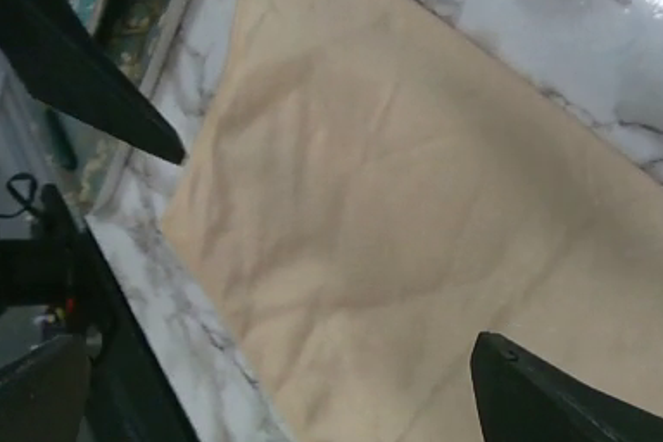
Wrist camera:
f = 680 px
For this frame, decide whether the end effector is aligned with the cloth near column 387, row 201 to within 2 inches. no
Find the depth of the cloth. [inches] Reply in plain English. Measured from the camera, the cloth is 13.9 inches away.
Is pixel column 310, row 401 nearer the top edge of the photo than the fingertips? No.
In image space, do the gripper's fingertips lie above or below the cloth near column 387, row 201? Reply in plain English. The gripper's fingertips appear below the cloth near column 387, row 201 in the picture.
